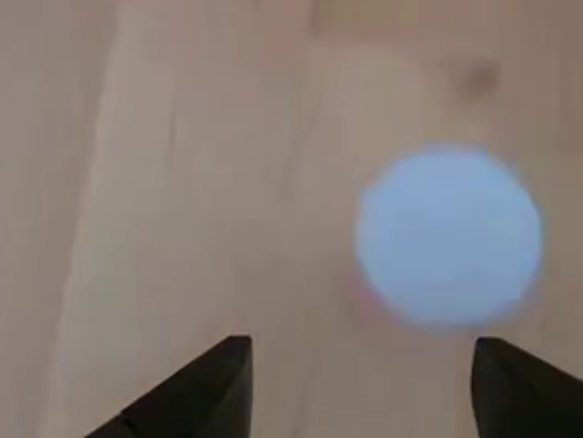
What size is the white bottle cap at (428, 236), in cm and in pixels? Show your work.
Actual size: about 4.3 cm
Endpoints: (355, 236), (542, 236)
Size in the image = 542 - 355 = 187 px
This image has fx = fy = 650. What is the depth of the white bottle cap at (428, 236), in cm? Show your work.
Distance = focal length * actual size / size in the image = 650 * 4.3 / 187 = 14.9 cm
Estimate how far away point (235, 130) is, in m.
0.150
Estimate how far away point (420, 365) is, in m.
0.145
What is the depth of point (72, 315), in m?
0.144
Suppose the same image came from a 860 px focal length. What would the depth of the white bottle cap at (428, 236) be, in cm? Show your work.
Distance = focal length * actual size / size in the image = 860 * 4.3 / 187 = 19.8 cm
